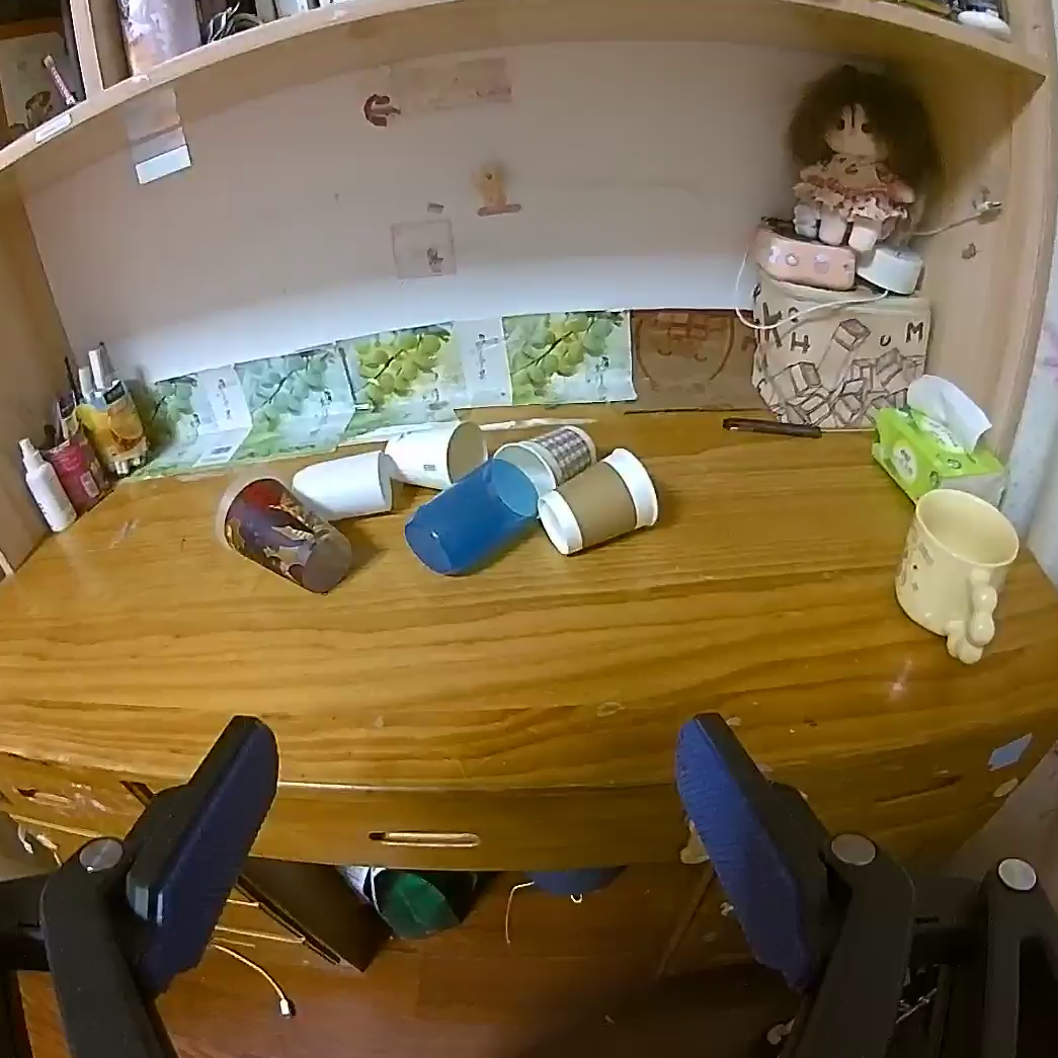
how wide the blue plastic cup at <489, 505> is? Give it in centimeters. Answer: ~6.9 cm
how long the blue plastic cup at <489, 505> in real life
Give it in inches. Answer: ~4.6 in
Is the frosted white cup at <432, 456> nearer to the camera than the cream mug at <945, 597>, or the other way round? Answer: the cream mug
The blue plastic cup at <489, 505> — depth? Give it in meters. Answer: ~0.530 m
